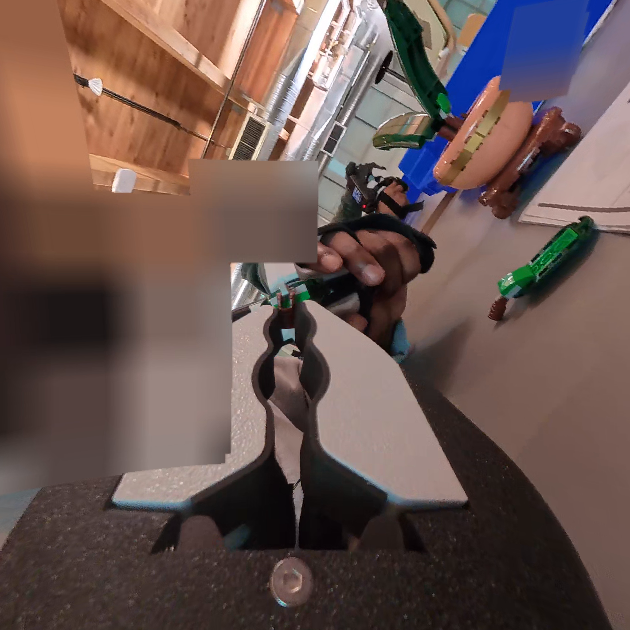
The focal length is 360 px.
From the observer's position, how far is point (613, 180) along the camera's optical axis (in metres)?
0.190

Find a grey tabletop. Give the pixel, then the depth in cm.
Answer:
(560, 370), 14.0 cm

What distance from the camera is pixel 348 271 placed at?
0.720 feet

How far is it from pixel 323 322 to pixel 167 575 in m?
0.078

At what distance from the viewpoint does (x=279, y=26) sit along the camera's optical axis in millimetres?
4802

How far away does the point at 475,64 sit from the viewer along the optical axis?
424 millimetres

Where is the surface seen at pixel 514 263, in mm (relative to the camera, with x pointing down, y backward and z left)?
(-31, -240, -127)

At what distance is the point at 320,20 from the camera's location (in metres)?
4.313

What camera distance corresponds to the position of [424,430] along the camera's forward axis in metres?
0.077

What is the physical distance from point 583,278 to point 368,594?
0.551ft

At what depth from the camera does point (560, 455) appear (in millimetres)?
116

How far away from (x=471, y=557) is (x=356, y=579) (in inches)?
0.79

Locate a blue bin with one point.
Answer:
[560,2]

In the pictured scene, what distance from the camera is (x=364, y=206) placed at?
114.8 centimetres

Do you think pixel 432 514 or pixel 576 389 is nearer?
pixel 432 514

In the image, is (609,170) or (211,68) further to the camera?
(211,68)

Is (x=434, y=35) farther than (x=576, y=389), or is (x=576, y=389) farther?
(x=434, y=35)

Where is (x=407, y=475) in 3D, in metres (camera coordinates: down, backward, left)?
(0.031, -0.067, -0.017)

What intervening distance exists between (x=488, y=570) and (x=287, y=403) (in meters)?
0.315
